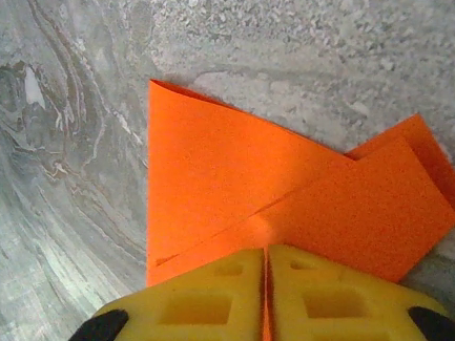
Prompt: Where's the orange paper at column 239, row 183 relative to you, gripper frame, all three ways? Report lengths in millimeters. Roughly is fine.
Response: left: 7, up: 16 and forward: 10

